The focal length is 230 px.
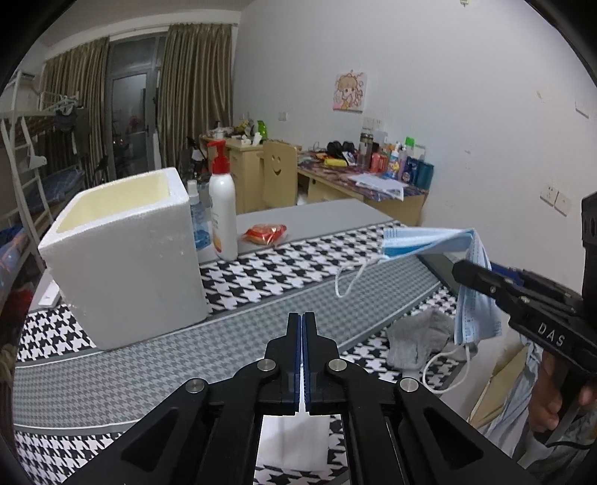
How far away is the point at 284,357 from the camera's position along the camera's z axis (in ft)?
0.283

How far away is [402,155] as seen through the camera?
1.082 meters

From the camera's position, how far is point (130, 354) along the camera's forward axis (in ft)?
0.679

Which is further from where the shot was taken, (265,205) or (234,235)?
(265,205)

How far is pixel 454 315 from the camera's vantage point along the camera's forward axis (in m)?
0.317

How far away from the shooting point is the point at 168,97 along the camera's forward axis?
7.705ft

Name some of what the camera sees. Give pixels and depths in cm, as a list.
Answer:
- white foam box (123, 254): 16.7 cm
- grey soft cloth (417, 340): 25.0 cm
- white pump bottle (222, 212): 33.3 cm
- red snack packet (266, 232): 43.3 cm
- white sheet (294, 437): 16.8 cm
- blue bottle (197, 220): 38.0 cm

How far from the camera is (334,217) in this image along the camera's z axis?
58.1 cm

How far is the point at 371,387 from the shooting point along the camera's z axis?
0.067m

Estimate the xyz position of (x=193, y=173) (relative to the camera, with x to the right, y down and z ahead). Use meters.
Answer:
(-1.394, -1.131, 2.636)

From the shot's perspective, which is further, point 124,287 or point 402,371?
point 402,371

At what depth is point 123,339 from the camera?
20.7 cm

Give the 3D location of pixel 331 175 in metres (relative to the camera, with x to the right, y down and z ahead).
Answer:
(0.143, -0.383, 0.985)

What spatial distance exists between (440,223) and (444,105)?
26.10 inches

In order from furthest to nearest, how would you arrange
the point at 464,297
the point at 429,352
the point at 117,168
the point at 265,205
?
the point at 117,168
the point at 265,205
the point at 429,352
the point at 464,297

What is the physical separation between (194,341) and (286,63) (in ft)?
8.280

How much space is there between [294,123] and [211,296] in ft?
6.781

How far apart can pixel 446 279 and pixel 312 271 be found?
261mm
